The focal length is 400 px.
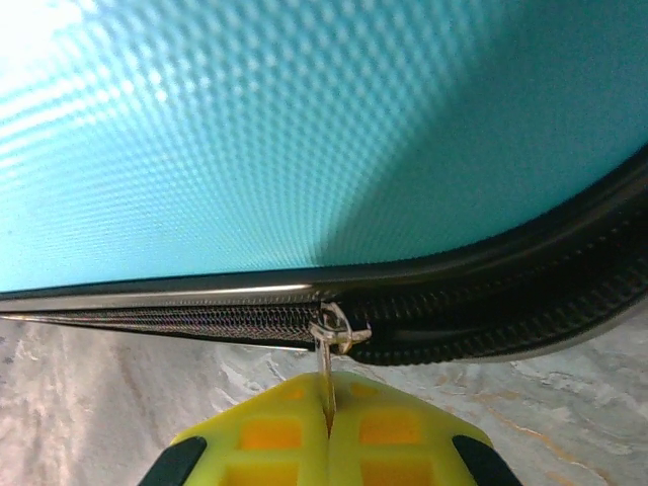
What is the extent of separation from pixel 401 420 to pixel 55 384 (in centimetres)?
48.8

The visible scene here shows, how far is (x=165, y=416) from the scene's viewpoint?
0.932 feet

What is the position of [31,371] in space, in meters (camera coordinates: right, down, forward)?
(-0.364, 0.158, 0.486)

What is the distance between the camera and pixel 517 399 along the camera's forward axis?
146 millimetres

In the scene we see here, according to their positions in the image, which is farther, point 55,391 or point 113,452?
point 55,391

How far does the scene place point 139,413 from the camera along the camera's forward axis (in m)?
0.31

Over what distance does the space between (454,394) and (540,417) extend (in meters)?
0.03

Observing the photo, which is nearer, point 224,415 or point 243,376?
point 224,415

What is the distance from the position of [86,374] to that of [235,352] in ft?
0.75

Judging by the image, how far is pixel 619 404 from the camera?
0.419ft

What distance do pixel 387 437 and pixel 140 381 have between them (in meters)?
0.31

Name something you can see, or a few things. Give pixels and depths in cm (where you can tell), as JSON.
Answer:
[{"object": "black zipper", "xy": [204, 322]}, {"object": "marbled table", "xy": [92, 406], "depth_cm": 35.9}, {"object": "luggage", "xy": [254, 133]}]

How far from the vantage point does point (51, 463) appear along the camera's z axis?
38.3 centimetres

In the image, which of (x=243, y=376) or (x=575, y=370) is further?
(x=243, y=376)

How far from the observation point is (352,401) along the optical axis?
0.07m

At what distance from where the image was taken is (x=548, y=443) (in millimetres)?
137

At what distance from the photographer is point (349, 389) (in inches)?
3.20

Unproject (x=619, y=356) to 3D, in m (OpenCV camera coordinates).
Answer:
(0.098, 0.038, 0.131)
